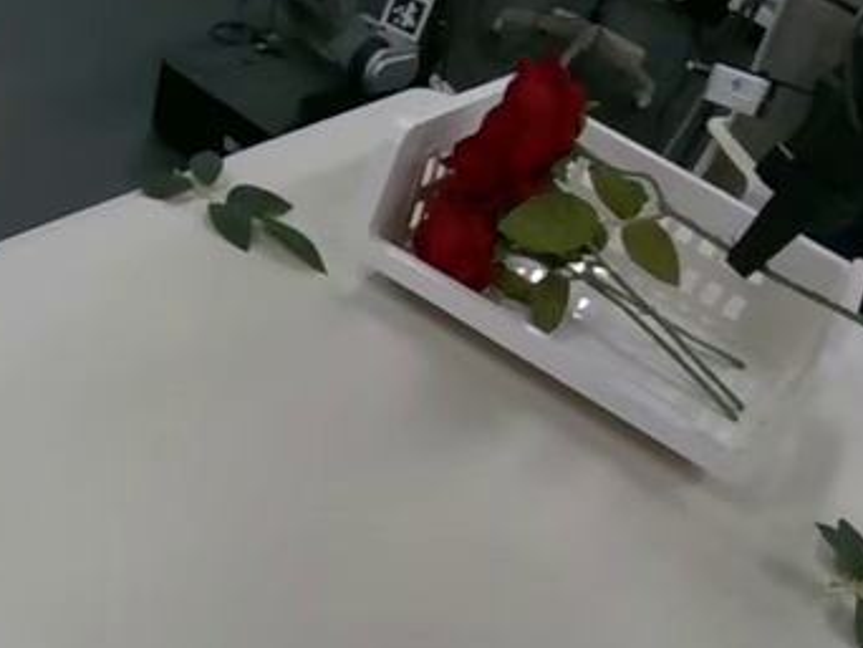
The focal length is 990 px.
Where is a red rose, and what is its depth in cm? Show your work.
Location: (460, 240)
Edges: (421, 218), (490, 256)
Span in pixels = √((490 - 421)² + (256 - 218)²) = 79 px
Real span ≈ 6.1 cm
Distance from the camera = focal length × real span / span in pixels = 990 × 6.1 / 79 = 76.4 cm
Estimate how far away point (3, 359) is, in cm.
58.5
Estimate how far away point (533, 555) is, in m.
0.614
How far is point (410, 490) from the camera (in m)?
0.622
